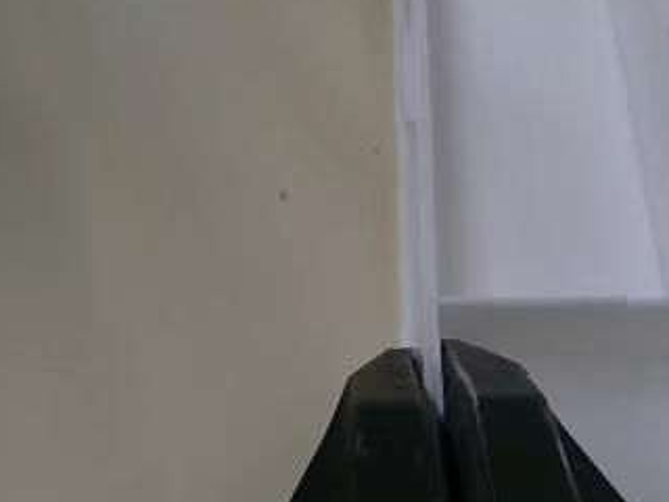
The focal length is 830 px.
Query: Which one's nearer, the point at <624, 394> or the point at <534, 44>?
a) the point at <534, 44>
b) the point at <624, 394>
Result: b
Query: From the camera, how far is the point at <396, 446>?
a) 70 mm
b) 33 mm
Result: a
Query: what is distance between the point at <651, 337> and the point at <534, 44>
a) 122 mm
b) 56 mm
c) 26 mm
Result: b
